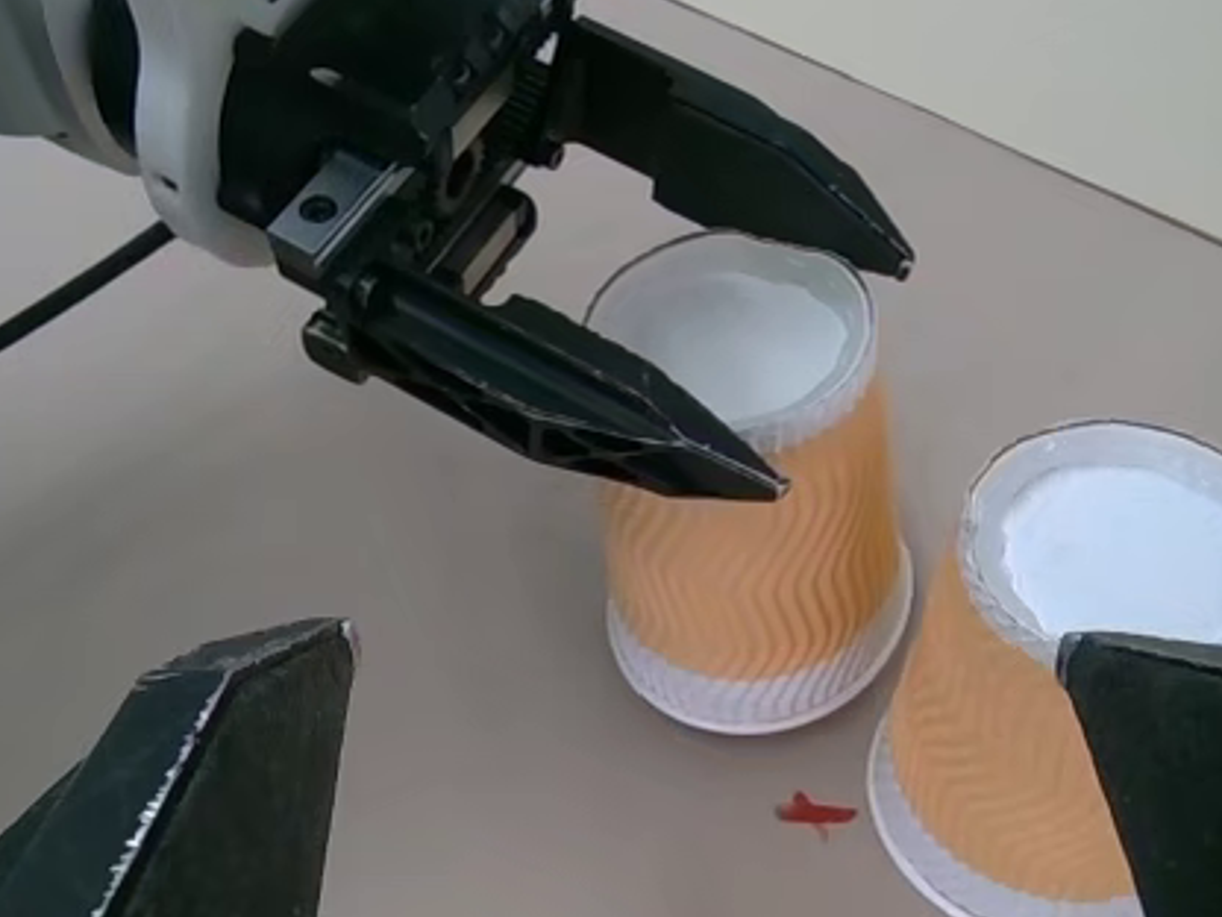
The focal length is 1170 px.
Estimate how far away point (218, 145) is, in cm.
19.2
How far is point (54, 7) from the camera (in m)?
0.19
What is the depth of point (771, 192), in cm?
23.0
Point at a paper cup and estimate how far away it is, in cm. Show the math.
Pixel: (753, 615)
Edges: (736, 237), (769, 730)
Span in the image = √((769 − 736)² + (730 − 237)²) = 494 px
True span ≈ 10.5 cm
Distance from the camera = focal length × true span ÷ span in the image = 1170 × 10.5 ÷ 494 = 24.9 cm
